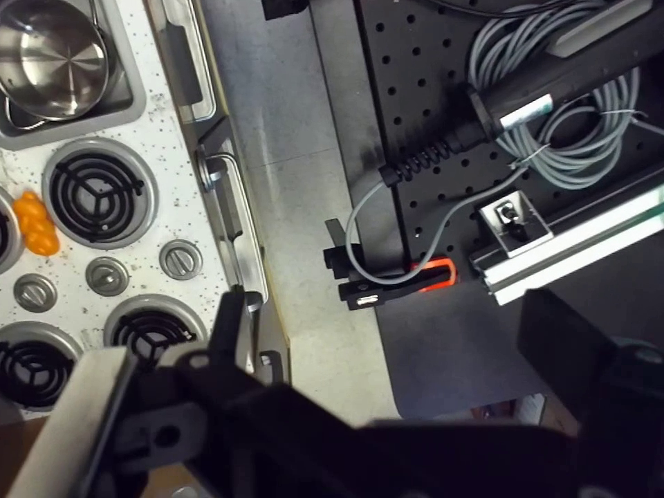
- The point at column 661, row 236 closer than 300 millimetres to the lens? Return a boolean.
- false
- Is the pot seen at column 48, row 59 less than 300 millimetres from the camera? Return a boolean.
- false
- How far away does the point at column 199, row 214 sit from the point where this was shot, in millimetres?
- about 594 millimetres
